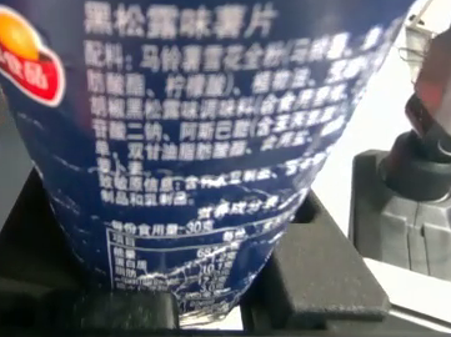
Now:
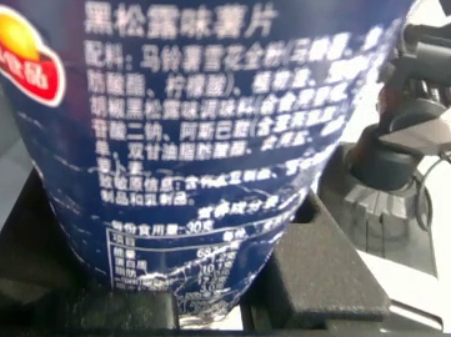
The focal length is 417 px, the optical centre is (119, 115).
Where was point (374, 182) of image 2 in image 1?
[410, 193]
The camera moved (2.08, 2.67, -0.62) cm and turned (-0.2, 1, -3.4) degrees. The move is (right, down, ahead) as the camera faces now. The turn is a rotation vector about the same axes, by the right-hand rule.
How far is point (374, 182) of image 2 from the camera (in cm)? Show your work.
In image 1: (410, 193)
Lens distortion: small
Corrected for the turn = (410, 193) rotated by (0.2, -1, 3.4) degrees = (394, 207)
Disparity in y = 207 - 182 = 25 px
Pixels from centre = 207 - 115 = 92 px
Depth = (focal length * move down - pixels from centre * move ahead) / disparity = (417 * 2.67 - 92 * (-0.62)) / 25 = (1113.39 - (-57.04)) / 25 = 1170.43 / 25 = 46.8 cm
